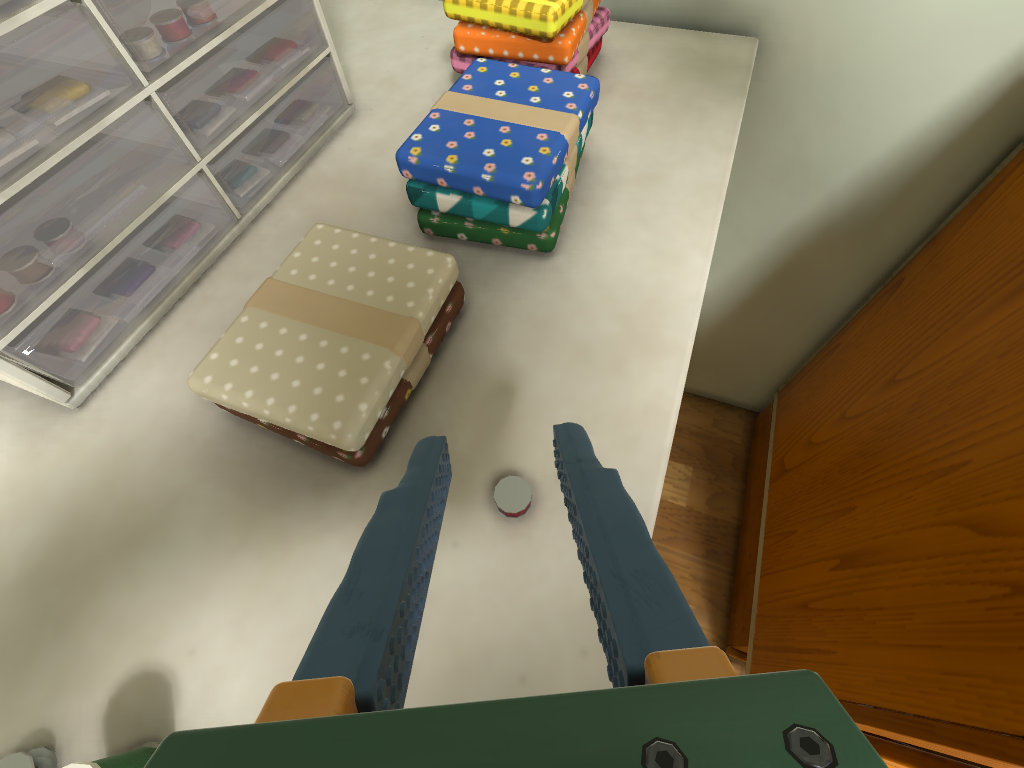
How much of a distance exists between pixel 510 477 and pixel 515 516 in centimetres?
2.1

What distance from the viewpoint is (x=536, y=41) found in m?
0.380

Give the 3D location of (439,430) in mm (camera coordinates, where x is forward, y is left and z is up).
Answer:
(272, 44, -28)

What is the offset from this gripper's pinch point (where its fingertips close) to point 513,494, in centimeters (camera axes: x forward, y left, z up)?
(7.2, -0.5, -3.5)

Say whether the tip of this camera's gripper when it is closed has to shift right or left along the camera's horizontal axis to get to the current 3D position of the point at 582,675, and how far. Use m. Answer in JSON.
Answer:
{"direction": "right", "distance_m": 0.037}

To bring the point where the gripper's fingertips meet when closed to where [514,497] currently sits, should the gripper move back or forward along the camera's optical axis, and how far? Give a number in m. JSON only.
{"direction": "forward", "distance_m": 0.072}

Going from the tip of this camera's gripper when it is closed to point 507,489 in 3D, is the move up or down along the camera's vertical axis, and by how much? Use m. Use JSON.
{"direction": "down", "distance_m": 0.032}

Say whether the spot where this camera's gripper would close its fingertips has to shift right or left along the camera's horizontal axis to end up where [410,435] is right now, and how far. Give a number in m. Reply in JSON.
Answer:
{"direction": "left", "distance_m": 0.058}

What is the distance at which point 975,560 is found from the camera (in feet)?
1.305

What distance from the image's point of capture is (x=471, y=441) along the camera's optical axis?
10.54 inches

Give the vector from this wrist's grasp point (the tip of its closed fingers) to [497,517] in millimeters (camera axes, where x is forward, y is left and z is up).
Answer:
(78, 4, -49)

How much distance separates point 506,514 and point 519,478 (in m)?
0.021

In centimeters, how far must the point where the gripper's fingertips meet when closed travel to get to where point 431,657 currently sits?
12.1

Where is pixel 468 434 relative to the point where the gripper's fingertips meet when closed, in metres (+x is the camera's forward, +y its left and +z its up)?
(0.104, 0.023, -0.006)

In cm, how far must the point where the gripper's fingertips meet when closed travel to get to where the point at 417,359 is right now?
12.8

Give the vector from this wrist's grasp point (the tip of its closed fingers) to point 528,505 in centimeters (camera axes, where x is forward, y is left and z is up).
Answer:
(7.7, -1.3, -4.2)

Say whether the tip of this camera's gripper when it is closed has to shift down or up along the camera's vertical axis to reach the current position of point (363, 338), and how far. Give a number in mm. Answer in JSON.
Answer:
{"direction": "up", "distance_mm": 51}

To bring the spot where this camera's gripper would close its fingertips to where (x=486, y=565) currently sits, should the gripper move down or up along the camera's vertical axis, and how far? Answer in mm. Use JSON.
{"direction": "down", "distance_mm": 70}

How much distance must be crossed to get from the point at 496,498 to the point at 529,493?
0.059 ft

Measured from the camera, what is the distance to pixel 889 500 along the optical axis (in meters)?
0.530
